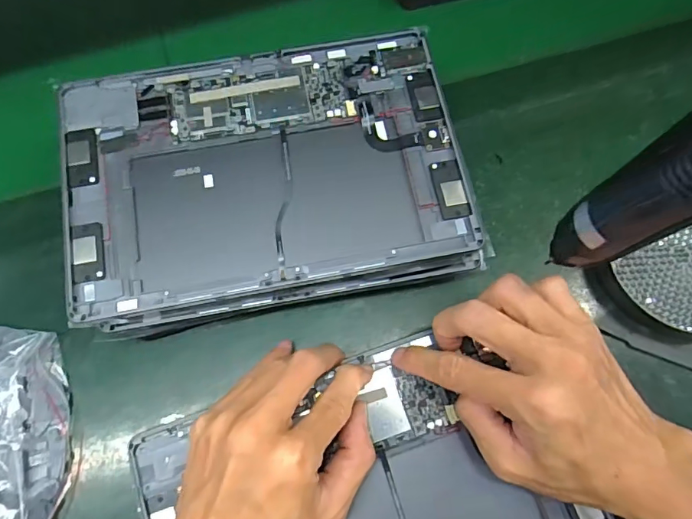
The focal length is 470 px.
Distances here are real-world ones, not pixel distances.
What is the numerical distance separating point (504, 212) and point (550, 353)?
0.15 meters

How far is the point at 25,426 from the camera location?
0.31 m

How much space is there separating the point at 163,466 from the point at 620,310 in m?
0.32

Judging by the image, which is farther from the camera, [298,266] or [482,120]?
[482,120]

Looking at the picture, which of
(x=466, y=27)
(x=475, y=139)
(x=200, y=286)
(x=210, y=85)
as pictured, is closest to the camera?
(x=200, y=286)

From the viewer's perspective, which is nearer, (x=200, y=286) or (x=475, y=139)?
(x=200, y=286)

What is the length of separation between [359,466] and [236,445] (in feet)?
0.25

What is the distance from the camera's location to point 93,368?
32.6 cm

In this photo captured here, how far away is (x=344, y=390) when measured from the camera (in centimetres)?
26.8

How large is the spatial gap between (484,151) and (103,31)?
576 mm

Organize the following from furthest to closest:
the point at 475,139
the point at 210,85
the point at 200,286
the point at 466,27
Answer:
the point at 466,27 > the point at 475,139 > the point at 210,85 > the point at 200,286

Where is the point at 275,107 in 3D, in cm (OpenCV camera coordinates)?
(-4.8, -10.3, 31.9)

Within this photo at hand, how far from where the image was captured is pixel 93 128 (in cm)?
31.2

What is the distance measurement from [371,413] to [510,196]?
0.632 feet

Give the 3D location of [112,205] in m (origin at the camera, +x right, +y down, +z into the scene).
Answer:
(-0.150, -0.035, 0.300)

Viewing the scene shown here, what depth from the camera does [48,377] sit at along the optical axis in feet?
1.04

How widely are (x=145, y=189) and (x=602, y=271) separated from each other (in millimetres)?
318

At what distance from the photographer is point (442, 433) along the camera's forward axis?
293 mm

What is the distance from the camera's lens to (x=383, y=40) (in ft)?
1.12

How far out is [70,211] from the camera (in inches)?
11.59

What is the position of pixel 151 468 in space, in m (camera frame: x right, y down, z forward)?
(-0.117, 0.125, 0.280)

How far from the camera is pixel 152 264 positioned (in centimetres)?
29.2

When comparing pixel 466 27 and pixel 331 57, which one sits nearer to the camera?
pixel 331 57
